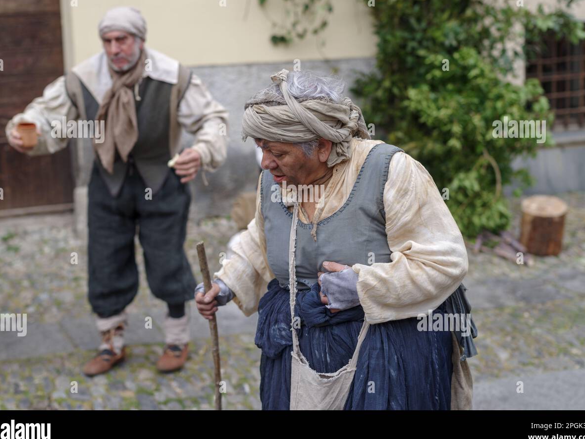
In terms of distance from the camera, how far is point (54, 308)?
5.62m

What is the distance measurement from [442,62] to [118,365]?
12.9 feet

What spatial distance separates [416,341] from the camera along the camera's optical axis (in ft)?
8.63

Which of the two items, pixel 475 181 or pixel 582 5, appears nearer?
pixel 475 181

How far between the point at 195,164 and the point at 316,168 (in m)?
1.75

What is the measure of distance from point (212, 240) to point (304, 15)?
2.28m

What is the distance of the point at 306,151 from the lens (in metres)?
2.56

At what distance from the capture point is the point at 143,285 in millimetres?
6080

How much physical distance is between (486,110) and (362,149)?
437 cm

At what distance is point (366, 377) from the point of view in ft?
8.51

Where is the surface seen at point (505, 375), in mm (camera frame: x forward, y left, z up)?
(4674, -1266, -929)

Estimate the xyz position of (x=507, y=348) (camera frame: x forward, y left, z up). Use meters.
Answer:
(5.04, -1.38, -0.83)

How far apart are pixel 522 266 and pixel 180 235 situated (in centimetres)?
332

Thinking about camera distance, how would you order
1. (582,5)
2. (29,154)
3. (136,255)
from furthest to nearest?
1. (582,5)
2. (136,255)
3. (29,154)

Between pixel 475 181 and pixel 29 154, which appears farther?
pixel 475 181

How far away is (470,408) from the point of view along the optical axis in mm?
2849

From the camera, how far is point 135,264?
466cm

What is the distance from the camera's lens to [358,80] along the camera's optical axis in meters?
7.64

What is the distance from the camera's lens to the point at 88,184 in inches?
178

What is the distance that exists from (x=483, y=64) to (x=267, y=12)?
6.67ft

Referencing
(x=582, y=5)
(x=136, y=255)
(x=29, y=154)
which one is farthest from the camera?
(x=582, y=5)

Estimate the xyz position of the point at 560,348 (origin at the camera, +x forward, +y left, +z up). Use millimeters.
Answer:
(5042, -1722, -824)

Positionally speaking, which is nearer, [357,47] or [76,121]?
[76,121]
